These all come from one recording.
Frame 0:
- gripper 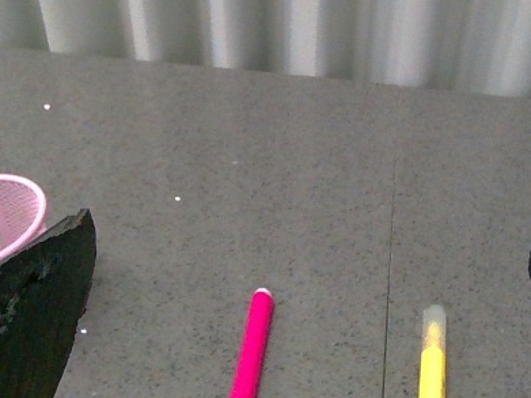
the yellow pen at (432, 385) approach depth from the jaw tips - 12 cm.
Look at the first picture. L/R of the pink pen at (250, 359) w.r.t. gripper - Left.
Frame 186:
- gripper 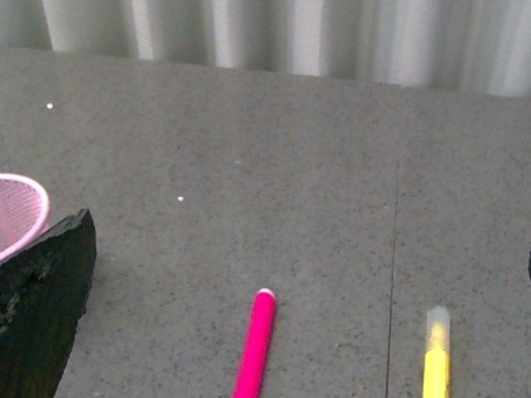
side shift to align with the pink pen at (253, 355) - Left: 2 cm.
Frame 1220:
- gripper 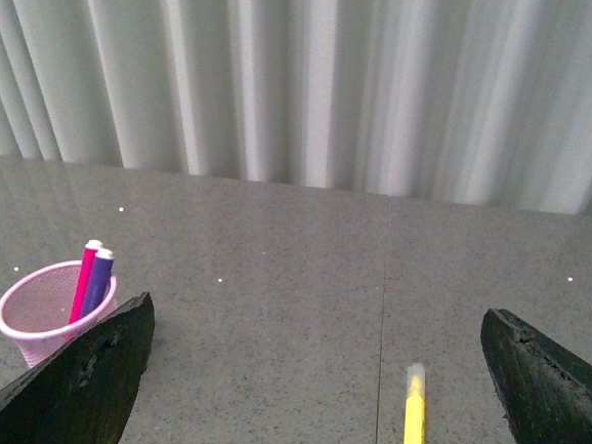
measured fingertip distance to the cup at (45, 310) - 33 cm.
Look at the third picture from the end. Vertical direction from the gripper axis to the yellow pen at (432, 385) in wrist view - Down.
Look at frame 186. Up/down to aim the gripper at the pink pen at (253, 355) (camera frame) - Down.
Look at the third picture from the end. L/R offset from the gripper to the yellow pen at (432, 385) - Right: 9 cm.
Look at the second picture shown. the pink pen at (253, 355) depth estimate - 34 cm.
